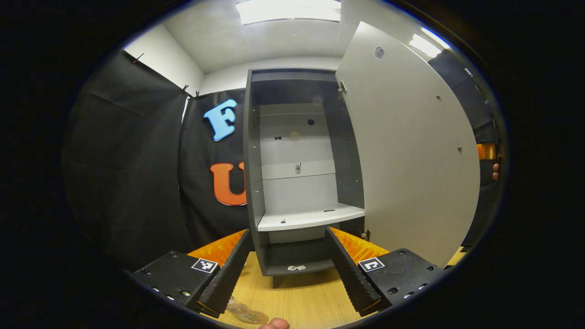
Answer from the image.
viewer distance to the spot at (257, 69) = 16.5 inches
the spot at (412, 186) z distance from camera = 8.3 inches
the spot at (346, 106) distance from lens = 17.2 inches
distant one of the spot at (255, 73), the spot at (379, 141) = the spot at (255, 73)
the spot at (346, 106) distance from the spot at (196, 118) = 36.6 inches
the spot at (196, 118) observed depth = 31.9 inches
